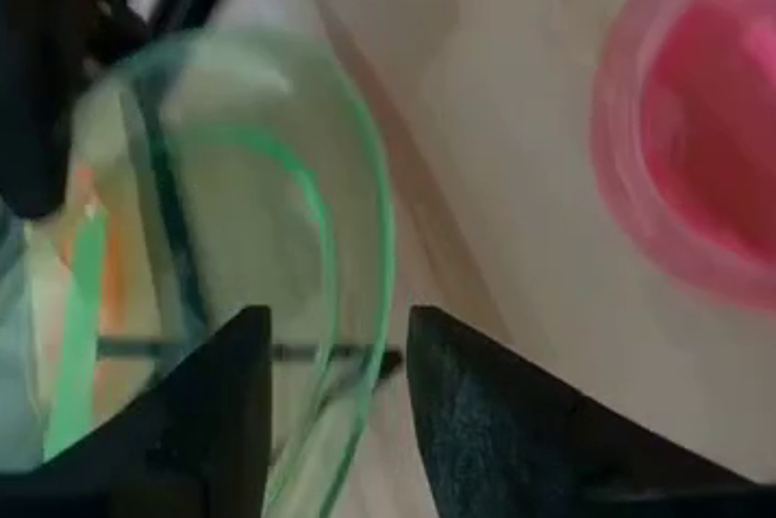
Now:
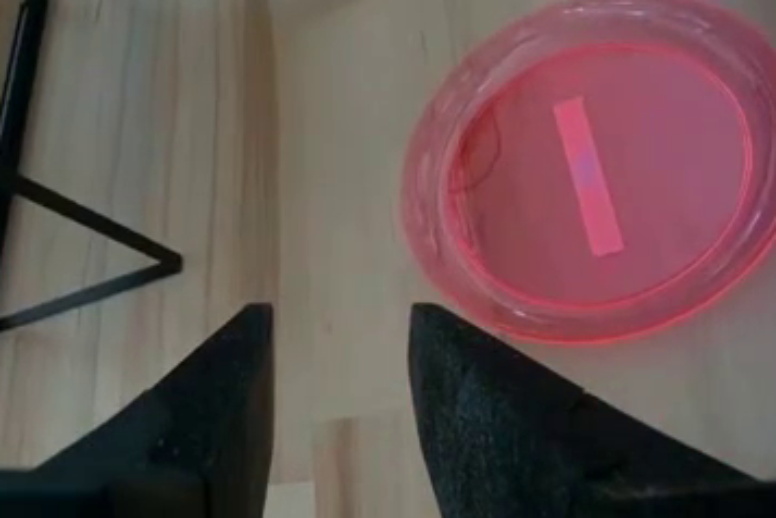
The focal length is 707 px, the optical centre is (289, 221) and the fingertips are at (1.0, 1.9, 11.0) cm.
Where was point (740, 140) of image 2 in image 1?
out of view
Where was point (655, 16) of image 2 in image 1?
out of view
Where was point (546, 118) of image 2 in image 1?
[739, 58]
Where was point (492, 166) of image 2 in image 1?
[688, 127]
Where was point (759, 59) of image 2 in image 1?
out of view
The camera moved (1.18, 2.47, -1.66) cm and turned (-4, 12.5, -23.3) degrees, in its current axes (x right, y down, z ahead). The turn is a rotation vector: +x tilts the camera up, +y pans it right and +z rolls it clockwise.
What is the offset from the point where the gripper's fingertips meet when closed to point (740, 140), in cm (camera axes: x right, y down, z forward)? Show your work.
Same point in image 1: out of view, so can't triangulate
Estimated depth ≈ 26.5 cm
Right of the camera ≈ 17.1 cm
Down from the camera ≈ -3.1 cm
From the fingertips = (right, down, depth) - fingertips = (17.1, -3.1, 26.5) - (1.0, 1.9, 11.0) = (16.1, -5.0, 15.5) cm
Between the fingers? no
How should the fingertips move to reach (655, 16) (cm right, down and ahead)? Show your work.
Same point in image 1: out of view, so can't triangulate
Estimated depth ≈ 30.3 cm
Right of the camera ≈ 15.9 cm
Down from the camera ≈ -8.9 cm
From the fingertips = (right, down, depth) - fingertips = (15.9, -8.9, 30.3) - (1.0, 1.9, 11.0) = (14.9, -10.8, 19.3) cm
Between the fingers? no
